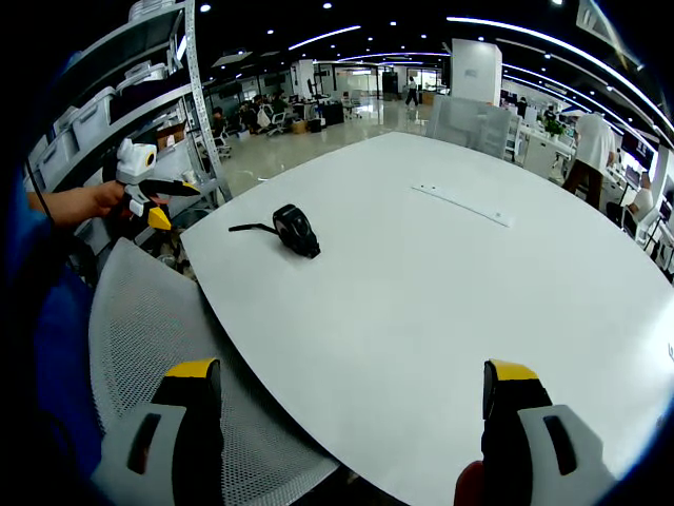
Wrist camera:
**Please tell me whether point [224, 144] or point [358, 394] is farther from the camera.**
It would be point [224, 144].

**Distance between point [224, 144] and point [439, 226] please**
4.999 m or so.

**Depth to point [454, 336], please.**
Approximately 0.285 m.

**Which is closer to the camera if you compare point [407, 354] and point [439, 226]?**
Point [407, 354] is nearer.

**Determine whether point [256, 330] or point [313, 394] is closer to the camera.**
It looks like point [313, 394] is nearer.

